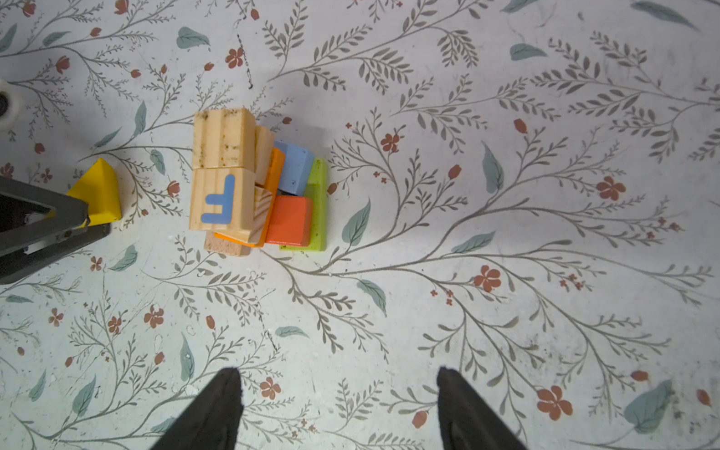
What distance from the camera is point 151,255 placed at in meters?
0.23

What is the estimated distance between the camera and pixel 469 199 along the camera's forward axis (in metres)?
0.21

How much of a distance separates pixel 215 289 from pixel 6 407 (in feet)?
0.68

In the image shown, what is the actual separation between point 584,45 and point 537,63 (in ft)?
0.10

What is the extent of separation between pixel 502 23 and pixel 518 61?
28 millimetres

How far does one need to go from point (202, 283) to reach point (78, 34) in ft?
0.82

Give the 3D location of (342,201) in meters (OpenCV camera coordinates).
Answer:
(-0.013, -0.016, 0.219)

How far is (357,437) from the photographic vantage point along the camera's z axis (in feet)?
0.68

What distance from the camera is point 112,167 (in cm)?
24.2

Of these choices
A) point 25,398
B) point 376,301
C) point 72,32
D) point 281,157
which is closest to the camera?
point 281,157

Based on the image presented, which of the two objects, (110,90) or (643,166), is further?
(110,90)

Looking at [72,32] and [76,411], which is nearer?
[76,411]

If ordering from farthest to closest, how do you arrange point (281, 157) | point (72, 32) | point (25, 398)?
point (72, 32) > point (25, 398) > point (281, 157)

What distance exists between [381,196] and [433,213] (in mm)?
37

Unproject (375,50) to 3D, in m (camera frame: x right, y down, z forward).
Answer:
(0.011, -0.121, 0.223)

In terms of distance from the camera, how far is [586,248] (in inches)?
7.86

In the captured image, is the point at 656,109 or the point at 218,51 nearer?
the point at 656,109

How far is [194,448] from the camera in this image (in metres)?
0.07

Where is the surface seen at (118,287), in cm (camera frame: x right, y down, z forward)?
(-19.5, 4.7, 23.4)

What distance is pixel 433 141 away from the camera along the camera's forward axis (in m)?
0.21

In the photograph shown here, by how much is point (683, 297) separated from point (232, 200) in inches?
10.24

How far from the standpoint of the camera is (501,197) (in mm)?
207

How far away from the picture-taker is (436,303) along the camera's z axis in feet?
0.68
